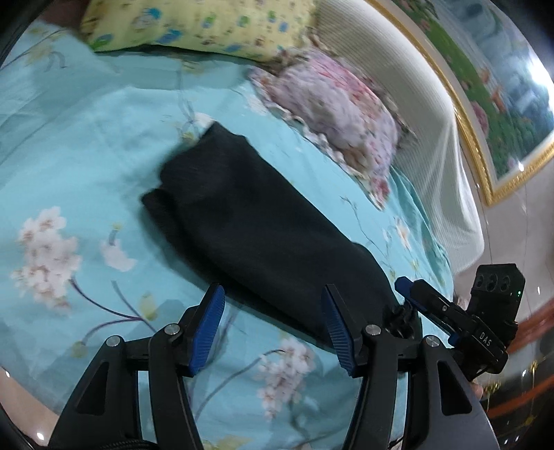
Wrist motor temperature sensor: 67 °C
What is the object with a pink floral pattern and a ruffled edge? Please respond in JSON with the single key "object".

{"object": "pillow"}

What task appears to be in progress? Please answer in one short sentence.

The robot appears to be handling or folding a dark garment on a bed.

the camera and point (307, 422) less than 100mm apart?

nope

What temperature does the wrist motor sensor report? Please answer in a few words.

67 °C

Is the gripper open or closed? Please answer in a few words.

The gripper is open.

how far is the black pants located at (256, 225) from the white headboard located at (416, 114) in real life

~611mm

